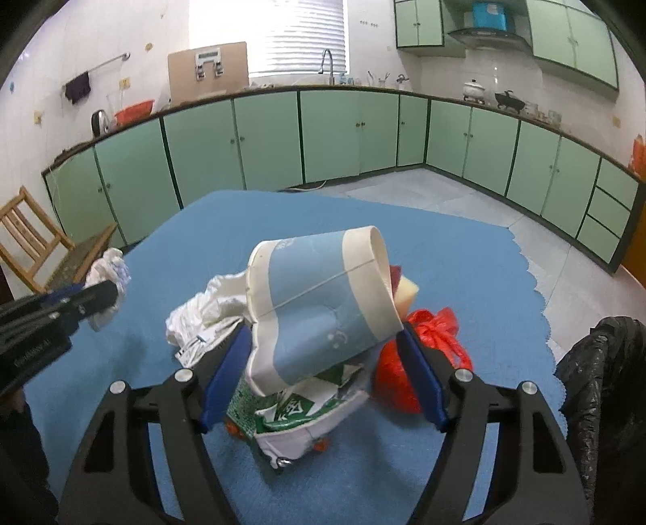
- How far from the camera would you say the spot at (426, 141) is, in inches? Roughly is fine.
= 81
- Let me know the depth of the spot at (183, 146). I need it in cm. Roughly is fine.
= 114
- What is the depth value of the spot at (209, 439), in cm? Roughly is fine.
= 13
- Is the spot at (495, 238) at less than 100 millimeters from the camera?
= no
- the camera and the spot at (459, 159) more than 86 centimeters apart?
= yes
